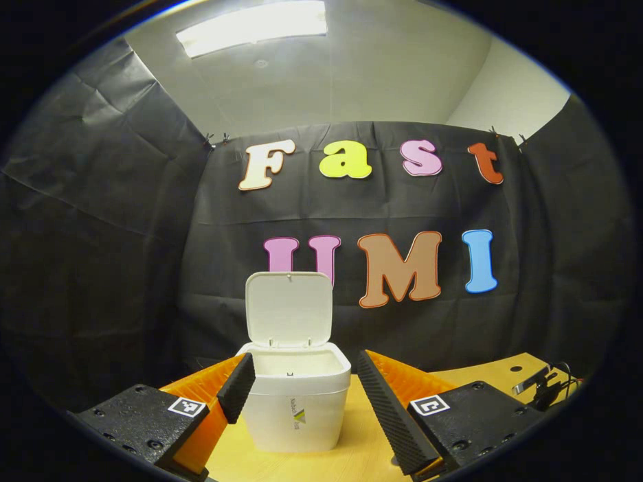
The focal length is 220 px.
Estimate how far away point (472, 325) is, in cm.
64.7
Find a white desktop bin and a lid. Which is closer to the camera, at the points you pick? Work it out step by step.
White desktop bin: pixel (294, 407), depth ≈ 26.7 cm
Lid: pixel (288, 296), depth ≈ 45.7 cm
Depths: 26.7 < 45.7
Answer: white desktop bin
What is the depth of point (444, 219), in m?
0.74
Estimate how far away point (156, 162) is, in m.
0.62
